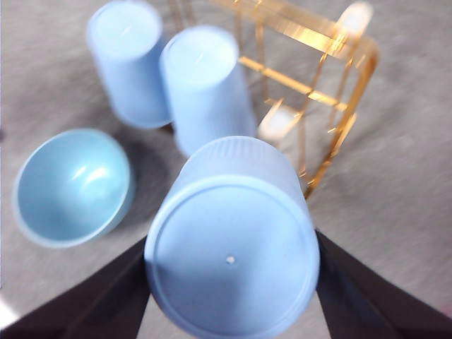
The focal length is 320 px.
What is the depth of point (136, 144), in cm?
38.2
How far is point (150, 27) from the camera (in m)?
0.253
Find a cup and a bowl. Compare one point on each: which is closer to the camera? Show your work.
Cup: pixel (126, 42), depth ≈ 25.0 cm
Bowl: pixel (74, 191), depth ≈ 36.0 cm
Depths: 25.0 < 36.0
Answer: cup
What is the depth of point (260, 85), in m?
0.383
